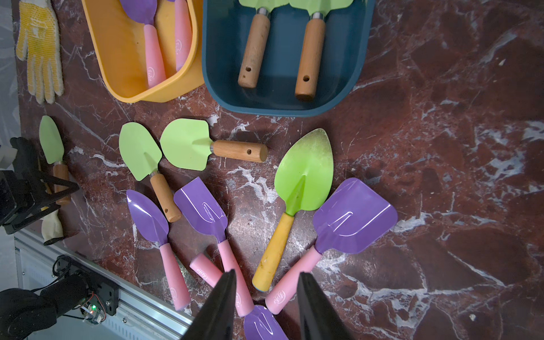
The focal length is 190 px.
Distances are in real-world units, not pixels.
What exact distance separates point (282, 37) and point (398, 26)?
0.419ft

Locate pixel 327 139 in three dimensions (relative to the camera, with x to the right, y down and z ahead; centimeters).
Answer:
(7.3, -3.5, 22.6)

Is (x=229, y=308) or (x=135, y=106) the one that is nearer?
(x=229, y=308)

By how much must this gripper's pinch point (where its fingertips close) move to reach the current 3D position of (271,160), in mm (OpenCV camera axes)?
(8, -64, 175)

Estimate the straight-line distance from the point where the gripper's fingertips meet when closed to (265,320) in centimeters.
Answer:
25.2

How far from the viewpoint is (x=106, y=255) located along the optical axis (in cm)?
41.7

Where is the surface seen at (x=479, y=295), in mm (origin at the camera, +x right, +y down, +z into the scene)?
(235, 127, 210)

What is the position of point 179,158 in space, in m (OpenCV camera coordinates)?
(-0.142, -0.020, 0.313)

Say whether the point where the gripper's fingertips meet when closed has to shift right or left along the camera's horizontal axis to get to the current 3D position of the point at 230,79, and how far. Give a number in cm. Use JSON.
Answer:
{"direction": "left", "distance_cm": 4.8}

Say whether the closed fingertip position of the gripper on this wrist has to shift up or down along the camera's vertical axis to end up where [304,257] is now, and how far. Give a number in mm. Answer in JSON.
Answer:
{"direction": "down", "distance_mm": 56}

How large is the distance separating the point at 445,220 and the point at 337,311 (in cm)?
17.3

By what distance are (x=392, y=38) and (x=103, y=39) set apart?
1.247 ft

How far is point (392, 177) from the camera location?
0.736 ft

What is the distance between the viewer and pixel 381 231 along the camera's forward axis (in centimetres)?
21.3

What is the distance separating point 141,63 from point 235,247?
32.0 centimetres

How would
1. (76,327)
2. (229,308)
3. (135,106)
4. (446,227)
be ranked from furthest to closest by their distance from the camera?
(76,327) > (135,106) > (446,227) > (229,308)

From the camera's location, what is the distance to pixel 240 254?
0.30 metres

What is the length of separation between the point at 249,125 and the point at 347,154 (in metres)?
0.14

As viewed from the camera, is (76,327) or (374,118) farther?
(76,327)

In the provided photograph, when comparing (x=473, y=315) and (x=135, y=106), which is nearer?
(x=473, y=315)

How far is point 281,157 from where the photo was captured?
265 millimetres

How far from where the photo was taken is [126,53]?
0.989 ft

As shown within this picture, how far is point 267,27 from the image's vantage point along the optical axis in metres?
0.23

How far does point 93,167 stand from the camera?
1.300 feet

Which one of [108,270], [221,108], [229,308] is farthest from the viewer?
[108,270]

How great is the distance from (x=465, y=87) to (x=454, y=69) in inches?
0.81

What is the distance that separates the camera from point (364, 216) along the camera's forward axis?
0.733 ft
